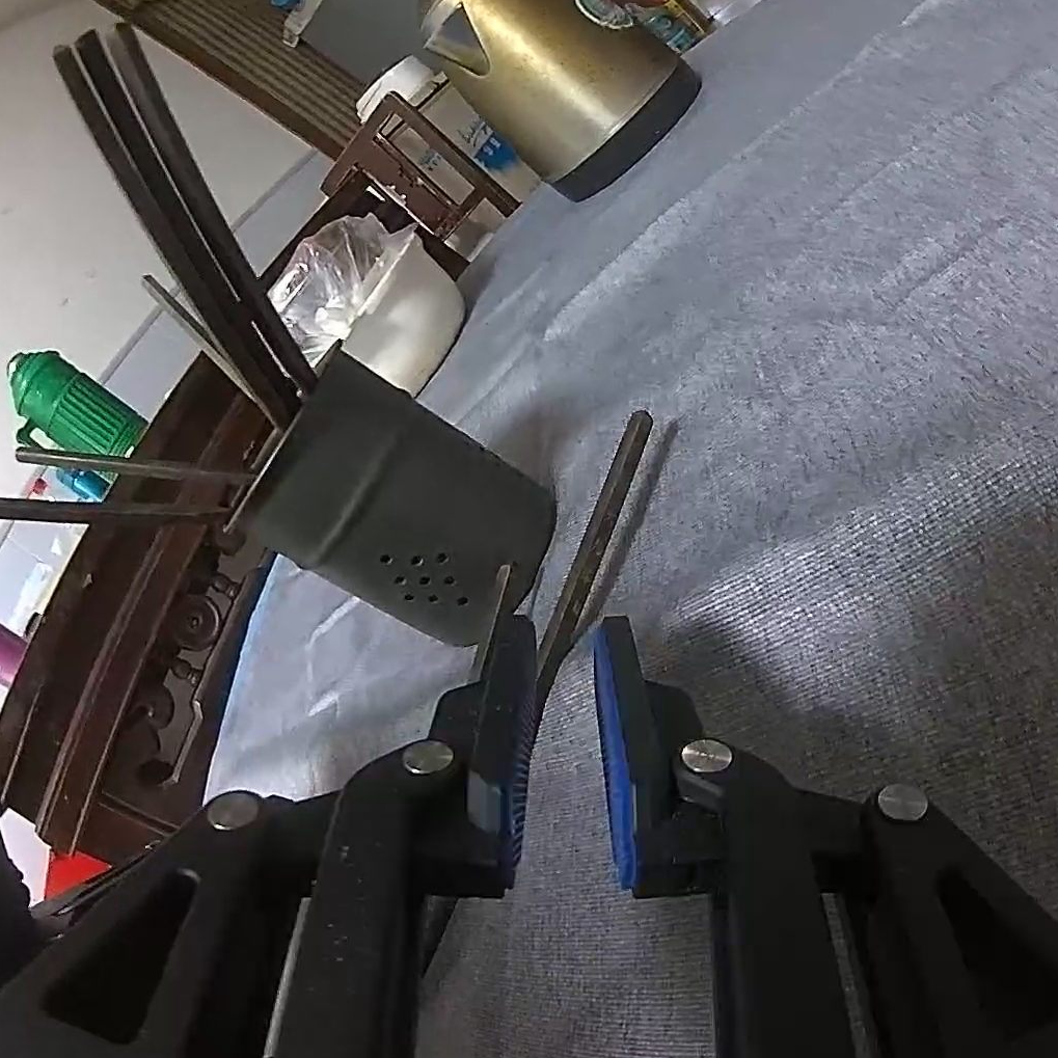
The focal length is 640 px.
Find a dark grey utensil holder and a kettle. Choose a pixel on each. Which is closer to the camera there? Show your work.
Dark grey utensil holder: at (387, 503), depth: about 20.5 cm
Kettle: at (566, 76), depth: about 39.8 cm
Comparison: 20.5 < 39.8
Closer: dark grey utensil holder
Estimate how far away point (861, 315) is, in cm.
16.7
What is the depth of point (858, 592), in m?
0.12
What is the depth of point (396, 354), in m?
0.51
